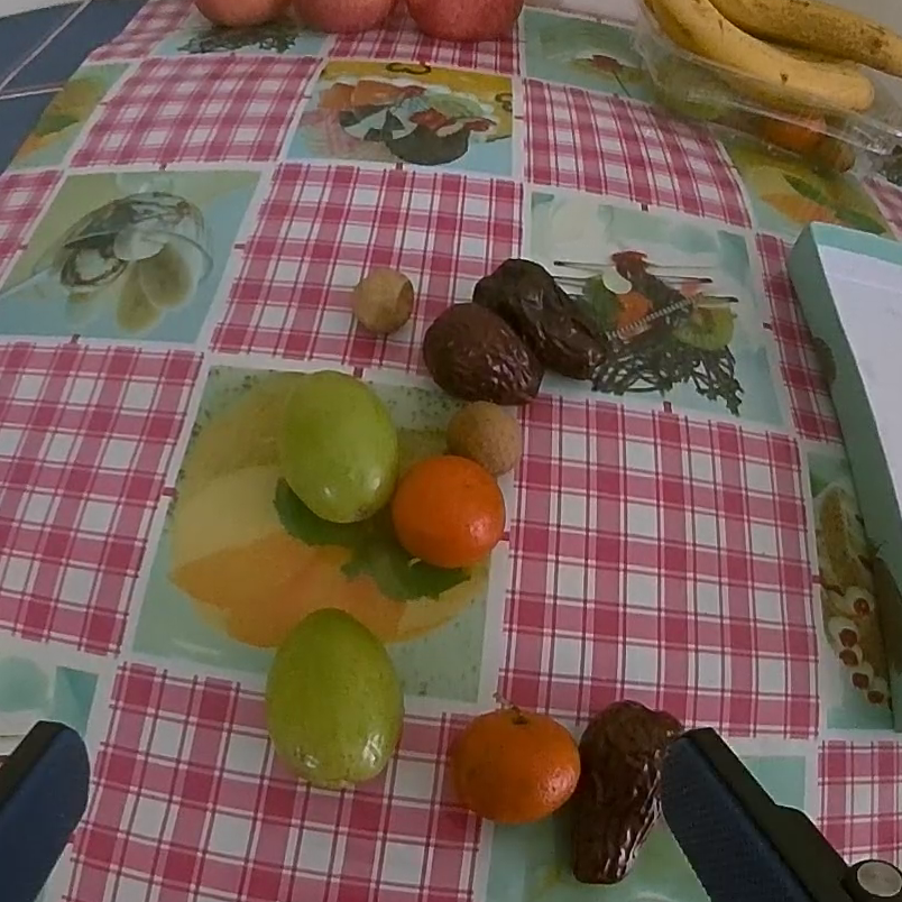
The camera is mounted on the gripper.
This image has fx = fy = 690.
Which way should the wrinkled dark brown date slide to reach the farther side edge of the photo, left or right?

left

Which way would a fan aimed from the wrinkled dark brown date at the oval green fruit located at [336, 699] push the air, right or left as seen by the camera?

left

Viewing this photo on a small screen that starts at the top and scrolls down, which of the small tan round fruit located at [484, 439] or the oval green fruit located at [336, 699] comes into view first?

the small tan round fruit

In a y-up frame laid over the photo, is the y component of the offset vector from the oval green fruit located at [336, 699] toward the small tan round fruit located at [484, 439] negative or positive?

positive

